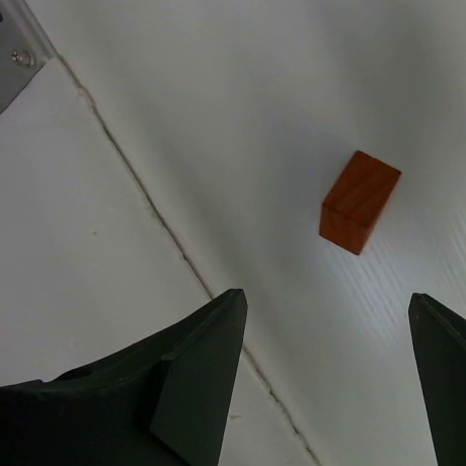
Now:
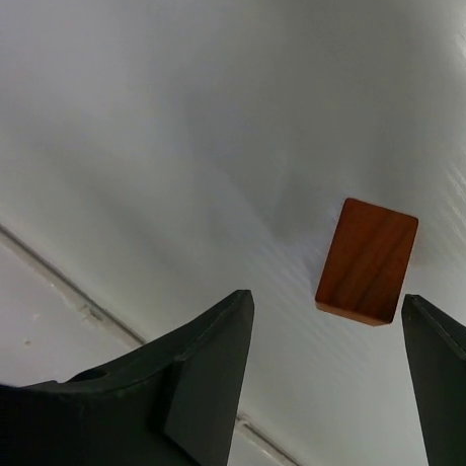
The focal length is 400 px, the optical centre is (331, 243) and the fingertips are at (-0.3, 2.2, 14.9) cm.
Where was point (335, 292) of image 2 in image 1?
[336, 202]
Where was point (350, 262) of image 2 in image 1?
[350, 188]
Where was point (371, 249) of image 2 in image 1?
[366, 183]
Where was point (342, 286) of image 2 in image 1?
[341, 200]
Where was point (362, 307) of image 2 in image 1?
[352, 215]
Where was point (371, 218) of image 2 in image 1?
[370, 165]
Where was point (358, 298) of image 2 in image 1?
[350, 208]
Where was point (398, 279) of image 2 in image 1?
[381, 202]
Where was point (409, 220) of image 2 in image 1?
[395, 171]
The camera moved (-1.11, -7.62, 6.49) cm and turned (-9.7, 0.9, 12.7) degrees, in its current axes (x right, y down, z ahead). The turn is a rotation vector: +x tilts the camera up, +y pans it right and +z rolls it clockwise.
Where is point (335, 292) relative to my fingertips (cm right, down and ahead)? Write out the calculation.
Same point in image 1: (336, 202)
Lens distortion: small
With the camera's turn undone = (336, 202) rotated by (9.7, -0.9, -12.7) degrees = (313, 133)
Shift in y = 133 - 292 = -159 px
Pixels from centre = 133 - 243 = -110 px
Depth = (focal length × move down - pixels from centre × move ahead) / shift = (400 × (-7.62) - (-110) × 6.49) / (-159) = (-3048 - (-713.9)) / (-159) = -2334.1 / (-159) = 14.7 cm
Right of the camera = (x - centre x) × depth / focal length = (335 - 331) × 14.7 / 400 = 0.1 cm
Down from the camera = (y - centre y) × depth / focal length = (292 - 243) × 14.7 / 400 = 1.8 cm
Offset = (right, down, depth) - fingertips = (0.1, 1.8, 14.7) - (-0.3, 2.2, 14.9) = (0.4, -0.4, -0.2) cm
If I closed now, would that point be between the fingertips? yes
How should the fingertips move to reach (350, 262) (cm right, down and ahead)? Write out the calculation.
Same point in image 1: (350, 188)
Lens distortion: small
With the camera's turn undone = (350, 188) rotated by (9.7, -0.9, -12.7) degrees = (324, 115)
Shift in y = 115 - 262 = -147 px
Pixels from centre = 115 - 243 = -128 px
Depth = (focal length × move down - pixels from centre × move ahead) / shift = (400 × (-7.62) - (-128) × 6.49) / (-147) = (-3048 - (-830.72)) / (-147) = -2217.28 / (-147) = 15.1 cm
Right of the camera = (x - centre x) × depth / focal length = (350 - 331) × 15.1 / 400 = 0.7 cm
Down from the camera = (y - centre y) × depth / focal length = (262 - 243) × 15.1 / 400 = 0.7 cm
Offset = (right, down, depth) - fingertips = (0.7, 0.7, 15.1) - (-0.3, 2.2, 14.9) = (1.0, -1.5, 0.2) cm
If I closed now, would that point be between the fingertips? maybe
